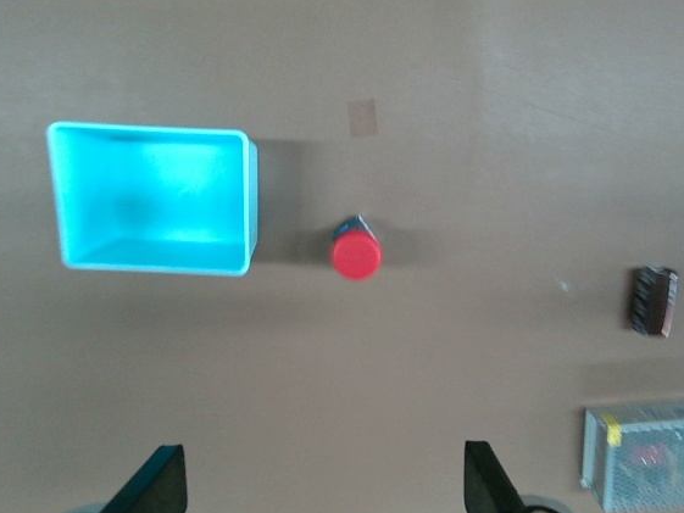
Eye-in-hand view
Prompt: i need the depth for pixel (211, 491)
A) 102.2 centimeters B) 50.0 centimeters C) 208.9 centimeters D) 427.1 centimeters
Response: B)

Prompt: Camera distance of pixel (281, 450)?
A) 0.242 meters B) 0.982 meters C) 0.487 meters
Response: C)

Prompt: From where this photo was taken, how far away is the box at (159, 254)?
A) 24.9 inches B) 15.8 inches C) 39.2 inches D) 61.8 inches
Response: B)

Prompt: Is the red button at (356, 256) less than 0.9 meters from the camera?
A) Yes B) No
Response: A)

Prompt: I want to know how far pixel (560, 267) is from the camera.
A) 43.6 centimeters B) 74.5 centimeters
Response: A)

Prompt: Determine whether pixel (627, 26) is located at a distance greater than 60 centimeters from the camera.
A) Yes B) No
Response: B)

